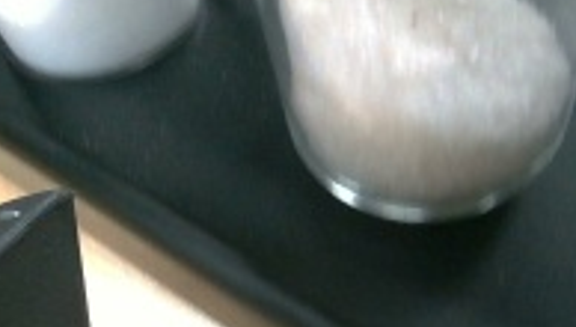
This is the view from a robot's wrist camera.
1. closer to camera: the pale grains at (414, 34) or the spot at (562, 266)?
The pale grains at (414, 34).
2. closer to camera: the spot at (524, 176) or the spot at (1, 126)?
The spot at (524, 176).
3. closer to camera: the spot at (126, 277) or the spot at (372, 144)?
The spot at (372, 144).
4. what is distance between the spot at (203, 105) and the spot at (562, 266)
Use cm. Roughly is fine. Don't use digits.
Nine centimetres.
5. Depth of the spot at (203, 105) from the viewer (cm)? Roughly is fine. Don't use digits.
Sixteen centimetres.
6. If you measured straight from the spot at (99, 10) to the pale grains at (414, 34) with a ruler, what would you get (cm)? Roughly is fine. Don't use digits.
Nine centimetres.
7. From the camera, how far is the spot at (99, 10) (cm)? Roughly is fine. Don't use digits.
Sixteen centimetres.
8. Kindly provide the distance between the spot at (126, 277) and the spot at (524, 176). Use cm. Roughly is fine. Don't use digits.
Nine centimetres.
